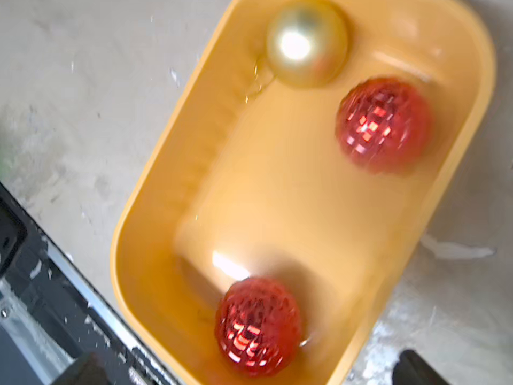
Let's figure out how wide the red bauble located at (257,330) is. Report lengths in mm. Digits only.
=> 53
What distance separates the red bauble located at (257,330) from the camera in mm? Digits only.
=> 211
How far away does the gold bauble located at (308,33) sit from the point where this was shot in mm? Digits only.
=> 234
